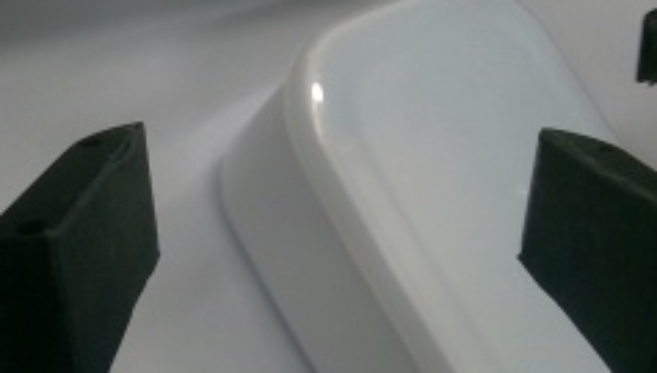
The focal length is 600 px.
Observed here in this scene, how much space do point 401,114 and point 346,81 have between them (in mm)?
17

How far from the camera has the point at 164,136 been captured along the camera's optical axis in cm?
18.4

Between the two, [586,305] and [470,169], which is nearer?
[586,305]

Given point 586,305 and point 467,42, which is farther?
point 467,42

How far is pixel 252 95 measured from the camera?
8.21 inches

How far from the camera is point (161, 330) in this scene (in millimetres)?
162

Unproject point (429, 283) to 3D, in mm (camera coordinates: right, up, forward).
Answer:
(22, -21, 135)

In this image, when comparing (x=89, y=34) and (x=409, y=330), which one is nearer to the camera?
(x=409, y=330)

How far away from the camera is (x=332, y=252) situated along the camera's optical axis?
0.147 meters

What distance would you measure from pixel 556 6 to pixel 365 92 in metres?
0.250

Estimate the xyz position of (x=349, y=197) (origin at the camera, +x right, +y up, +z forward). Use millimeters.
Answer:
(4, -2, 133)

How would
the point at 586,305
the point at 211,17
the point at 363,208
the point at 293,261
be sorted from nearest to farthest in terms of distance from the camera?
the point at 586,305, the point at 363,208, the point at 293,261, the point at 211,17

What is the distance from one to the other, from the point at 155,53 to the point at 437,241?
11.2 cm

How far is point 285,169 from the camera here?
0.146 m

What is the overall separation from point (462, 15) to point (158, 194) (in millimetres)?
105

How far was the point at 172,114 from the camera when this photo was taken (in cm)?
18.9

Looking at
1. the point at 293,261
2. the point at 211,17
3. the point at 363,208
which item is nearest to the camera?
the point at 363,208

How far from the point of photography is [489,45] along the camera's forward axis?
0.183 metres

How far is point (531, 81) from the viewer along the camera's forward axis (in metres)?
0.188

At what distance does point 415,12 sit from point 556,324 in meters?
0.090

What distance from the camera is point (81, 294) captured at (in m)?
0.076

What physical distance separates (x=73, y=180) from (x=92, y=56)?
0.113 m

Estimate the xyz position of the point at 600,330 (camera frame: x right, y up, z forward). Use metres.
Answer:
(0.040, -0.021, 0.091)
